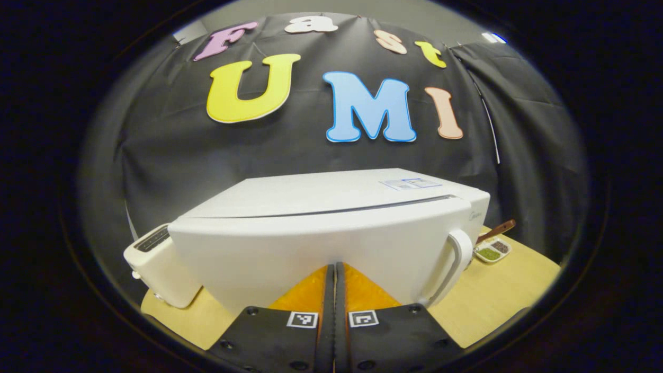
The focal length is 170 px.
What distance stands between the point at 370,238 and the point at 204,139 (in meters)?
0.569

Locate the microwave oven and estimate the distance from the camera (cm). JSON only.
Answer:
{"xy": [333, 217], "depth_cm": 14.2}

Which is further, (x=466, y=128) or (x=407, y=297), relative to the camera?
(x=466, y=128)

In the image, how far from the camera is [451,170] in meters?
0.632

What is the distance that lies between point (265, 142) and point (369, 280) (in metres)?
0.497

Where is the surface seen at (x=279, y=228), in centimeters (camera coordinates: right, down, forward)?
(-4.2, 3.8, 12.9)

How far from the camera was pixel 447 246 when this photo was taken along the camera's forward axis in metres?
0.157

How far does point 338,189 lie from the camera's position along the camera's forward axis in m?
0.237

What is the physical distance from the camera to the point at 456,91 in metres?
0.628

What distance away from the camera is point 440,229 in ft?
0.484

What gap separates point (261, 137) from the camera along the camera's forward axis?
0.472m

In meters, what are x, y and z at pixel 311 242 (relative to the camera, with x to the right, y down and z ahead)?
(-0.017, 0.052, 0.131)

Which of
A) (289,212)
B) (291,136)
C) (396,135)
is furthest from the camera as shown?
(396,135)

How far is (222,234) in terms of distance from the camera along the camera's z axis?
120mm

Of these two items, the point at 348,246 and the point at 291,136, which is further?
the point at 291,136

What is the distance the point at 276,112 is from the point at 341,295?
544 millimetres

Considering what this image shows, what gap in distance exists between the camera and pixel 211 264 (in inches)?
4.97

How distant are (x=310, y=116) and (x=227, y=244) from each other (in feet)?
1.609

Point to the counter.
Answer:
(497, 291)
